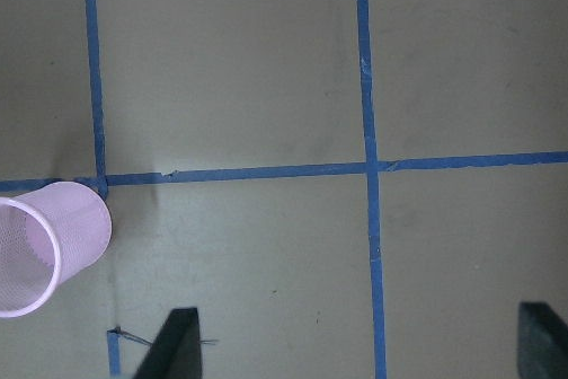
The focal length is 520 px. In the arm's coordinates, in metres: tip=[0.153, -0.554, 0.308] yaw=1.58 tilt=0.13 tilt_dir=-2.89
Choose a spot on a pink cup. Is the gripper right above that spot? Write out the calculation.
Pink cup: pixel (19, 246)
Where the gripper would land: (342, 195)
Error right in the image ~ -0.290 m
Error up in the image ~ -0.037 m
Image right, in the arm's axes = (cos(yaw), sin(yaw)) = (cos(1.58), sin(1.58)) = (-0.009, 1.000)
Image up, in the arm's axes = (-sin(yaw), cos(yaw)) = (-1.000, -0.009)
Move = error right * image right + error up * image up = -0.290 * (-0.009, 1.000) + (-0.037) * (-1.000, -0.009) = (0.040, -0.290) m
New position = tip + move = (0.153, -0.554) + (0.040, -0.290) = (0.193, -0.844) m
Length of the move = sqrt(0.040**2 + (-0.290)**2) = 0.293 m
Lined up (within 0.02 m)? 0.293 >= 0.02, so no
